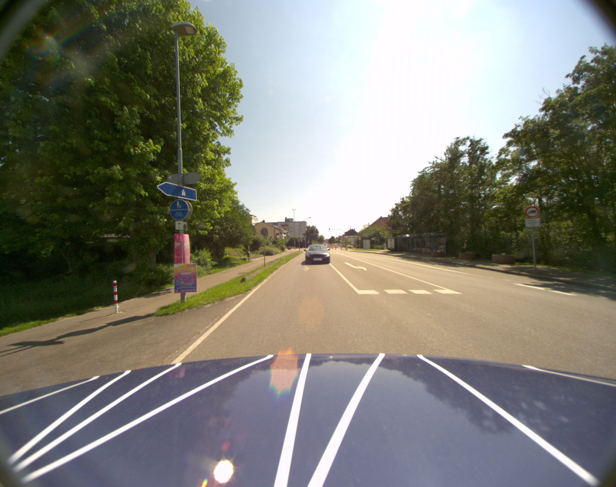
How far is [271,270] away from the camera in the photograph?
13.4 m

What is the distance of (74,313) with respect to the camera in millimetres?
7219

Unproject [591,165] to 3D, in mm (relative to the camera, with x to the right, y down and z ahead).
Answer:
(15469, -4394, 11842)

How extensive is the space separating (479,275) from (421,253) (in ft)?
70.1

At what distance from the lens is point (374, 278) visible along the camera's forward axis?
10.0 metres

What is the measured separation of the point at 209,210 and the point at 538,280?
15.9m

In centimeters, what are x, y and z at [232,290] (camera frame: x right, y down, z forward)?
(-279, 161, 782)

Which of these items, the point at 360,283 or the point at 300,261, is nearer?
the point at 360,283

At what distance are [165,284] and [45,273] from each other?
7.18 meters

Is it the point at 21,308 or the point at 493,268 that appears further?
the point at 493,268

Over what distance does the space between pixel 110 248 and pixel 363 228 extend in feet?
220

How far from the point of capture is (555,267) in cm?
1426

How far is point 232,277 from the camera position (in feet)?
45.1

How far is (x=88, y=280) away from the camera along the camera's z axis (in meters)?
9.39

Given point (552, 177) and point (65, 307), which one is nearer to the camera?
point (65, 307)

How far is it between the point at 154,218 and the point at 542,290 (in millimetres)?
14509

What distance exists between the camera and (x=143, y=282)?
10.2m

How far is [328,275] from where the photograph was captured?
1098cm

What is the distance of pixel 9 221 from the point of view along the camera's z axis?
9.10 metres

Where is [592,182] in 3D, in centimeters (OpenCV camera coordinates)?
(1372, -306, 1049)

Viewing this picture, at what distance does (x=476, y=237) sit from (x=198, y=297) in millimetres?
25498

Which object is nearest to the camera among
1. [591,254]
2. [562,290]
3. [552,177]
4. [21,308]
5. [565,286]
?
[21,308]

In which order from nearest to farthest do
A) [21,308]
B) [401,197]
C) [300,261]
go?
[21,308]
[300,261]
[401,197]
